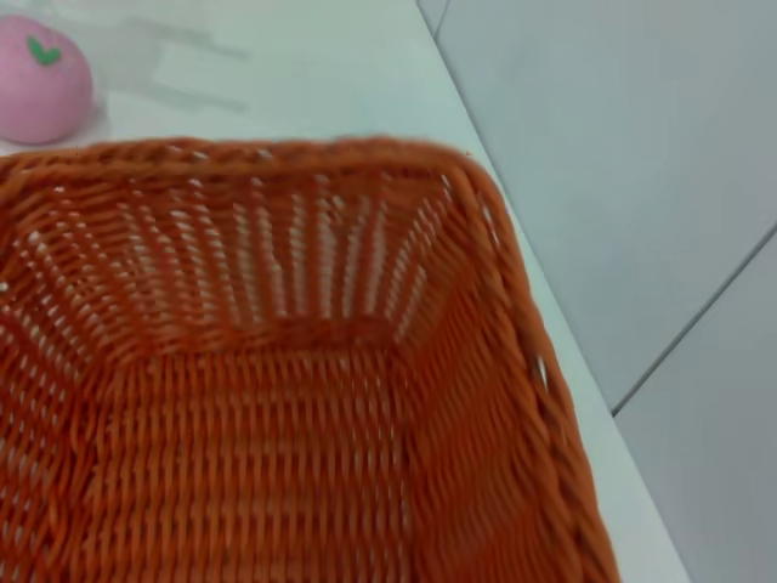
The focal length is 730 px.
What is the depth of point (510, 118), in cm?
51.3
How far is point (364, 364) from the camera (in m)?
0.38
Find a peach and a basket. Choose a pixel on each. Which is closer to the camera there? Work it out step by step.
Peach: pixel (43, 79), depth ≈ 39.3 cm
Basket: pixel (268, 402), depth ≈ 35.0 cm
Comparison: 35.0 < 39.3
Closer: basket
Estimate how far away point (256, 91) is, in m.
0.52
